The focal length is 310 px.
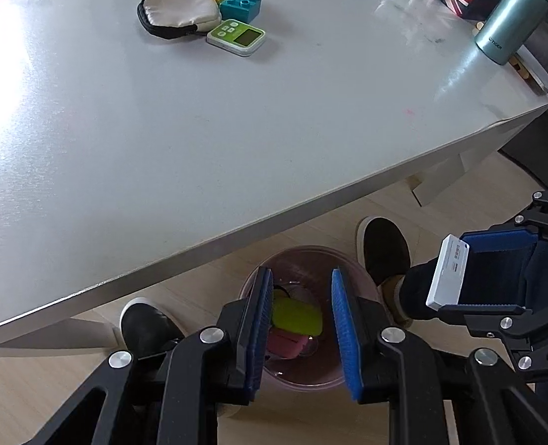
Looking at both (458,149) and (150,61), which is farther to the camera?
(458,149)

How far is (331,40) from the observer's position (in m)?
0.263

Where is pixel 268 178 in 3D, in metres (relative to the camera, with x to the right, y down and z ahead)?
(-0.004, -0.029, 0.199)

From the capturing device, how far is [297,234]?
2.217 ft

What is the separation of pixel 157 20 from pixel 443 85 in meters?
0.297

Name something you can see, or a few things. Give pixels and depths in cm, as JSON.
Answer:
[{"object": "green timer", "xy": [236, 37], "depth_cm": 23.5}, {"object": "lime green case", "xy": [297, 316], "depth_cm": 54.9}, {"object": "white table", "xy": [150, 125], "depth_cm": 20.1}, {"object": "pink trash bin", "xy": [351, 264], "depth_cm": 44.1}, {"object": "teal flask", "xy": [514, 16], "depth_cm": 24.4}, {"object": "grey pouch", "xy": [178, 11], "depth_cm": 22.6}]

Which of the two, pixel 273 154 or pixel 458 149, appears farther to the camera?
pixel 458 149

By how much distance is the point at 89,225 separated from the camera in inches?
6.71

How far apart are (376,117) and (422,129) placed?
4.5cm

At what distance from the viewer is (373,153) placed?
219 mm

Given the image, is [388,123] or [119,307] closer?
[388,123]

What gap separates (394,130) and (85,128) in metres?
0.249

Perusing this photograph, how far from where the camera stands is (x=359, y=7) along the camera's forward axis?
0.302 meters

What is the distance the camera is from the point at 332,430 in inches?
20.76

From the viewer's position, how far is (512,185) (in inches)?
32.80

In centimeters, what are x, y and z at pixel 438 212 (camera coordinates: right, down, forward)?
(44.5, -2.2, 74.3)

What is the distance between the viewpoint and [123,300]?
57.5 centimetres
